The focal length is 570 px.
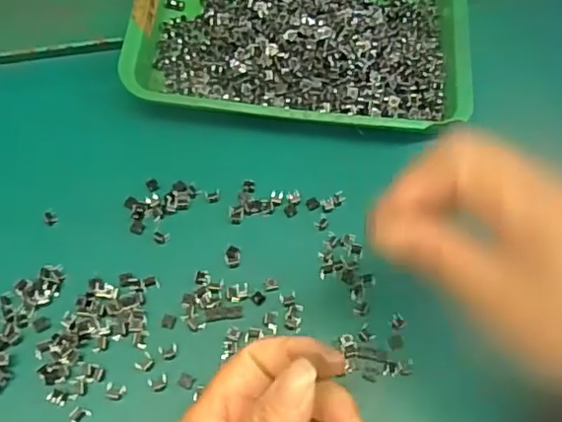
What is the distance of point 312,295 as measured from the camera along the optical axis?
0.31m

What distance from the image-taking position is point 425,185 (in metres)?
0.22

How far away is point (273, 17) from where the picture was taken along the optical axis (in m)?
0.37

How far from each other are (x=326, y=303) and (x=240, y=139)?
0.12 meters

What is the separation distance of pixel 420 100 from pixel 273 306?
163mm

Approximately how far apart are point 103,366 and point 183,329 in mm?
42

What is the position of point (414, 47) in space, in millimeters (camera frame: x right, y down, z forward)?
(89, -109, 375)

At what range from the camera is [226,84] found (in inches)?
14.04

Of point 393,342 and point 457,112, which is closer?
point 393,342

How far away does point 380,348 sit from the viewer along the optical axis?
0.997 ft

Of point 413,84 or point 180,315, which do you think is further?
point 413,84

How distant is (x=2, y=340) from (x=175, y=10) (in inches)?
8.93

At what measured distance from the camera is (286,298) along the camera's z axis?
31.1 centimetres

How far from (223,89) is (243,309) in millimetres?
137

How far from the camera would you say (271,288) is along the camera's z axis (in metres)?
0.31

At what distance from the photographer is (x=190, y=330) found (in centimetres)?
30.2

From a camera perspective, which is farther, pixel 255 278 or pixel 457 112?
pixel 457 112

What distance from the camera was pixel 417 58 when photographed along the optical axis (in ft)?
1.22

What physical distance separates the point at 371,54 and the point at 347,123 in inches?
2.06

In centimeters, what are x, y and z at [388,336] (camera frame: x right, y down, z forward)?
(5.8, 6.7, 30.8)

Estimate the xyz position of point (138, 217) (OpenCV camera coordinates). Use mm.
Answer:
(-80, 3, 327)
